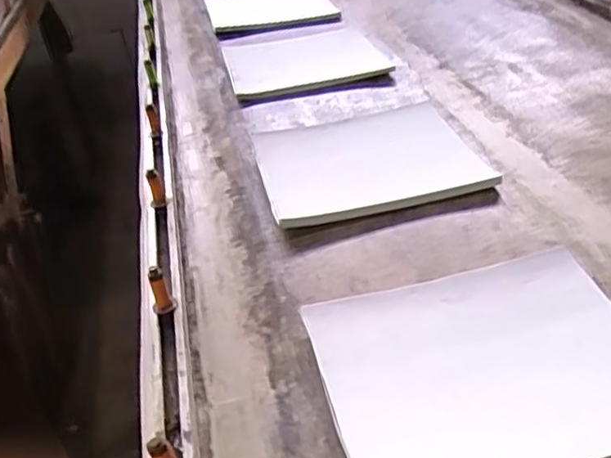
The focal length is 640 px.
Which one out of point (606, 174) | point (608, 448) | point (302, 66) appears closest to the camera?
point (608, 448)

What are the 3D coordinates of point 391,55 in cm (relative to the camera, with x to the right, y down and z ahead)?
(15.6, -31.4, 116.0)

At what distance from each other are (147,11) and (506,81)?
79.9cm

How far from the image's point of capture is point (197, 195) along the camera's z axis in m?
0.835

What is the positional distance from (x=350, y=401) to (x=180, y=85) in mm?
793

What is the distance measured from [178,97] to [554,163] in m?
0.656

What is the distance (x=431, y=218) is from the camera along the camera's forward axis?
0.727m

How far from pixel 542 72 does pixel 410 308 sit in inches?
26.02

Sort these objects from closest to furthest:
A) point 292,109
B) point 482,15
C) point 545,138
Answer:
point 545,138, point 292,109, point 482,15

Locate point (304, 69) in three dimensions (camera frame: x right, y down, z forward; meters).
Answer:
(-0.001, -0.279, 1.133)

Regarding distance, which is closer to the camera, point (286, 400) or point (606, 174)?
point (286, 400)

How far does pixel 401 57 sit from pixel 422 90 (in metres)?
0.159

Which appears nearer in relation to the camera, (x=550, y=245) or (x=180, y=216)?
(x=550, y=245)

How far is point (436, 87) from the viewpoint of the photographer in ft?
3.425

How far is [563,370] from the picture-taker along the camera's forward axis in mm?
498

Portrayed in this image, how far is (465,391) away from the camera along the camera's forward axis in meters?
0.500

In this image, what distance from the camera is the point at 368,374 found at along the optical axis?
0.525m

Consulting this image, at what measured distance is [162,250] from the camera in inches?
27.59

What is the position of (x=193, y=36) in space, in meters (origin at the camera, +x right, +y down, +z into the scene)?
(-0.229, -0.397, 1.360)

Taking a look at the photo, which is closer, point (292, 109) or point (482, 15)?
point (292, 109)

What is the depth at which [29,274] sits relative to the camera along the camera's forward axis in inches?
62.61

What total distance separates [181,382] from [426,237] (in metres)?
0.313

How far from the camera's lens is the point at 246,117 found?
101.4 cm
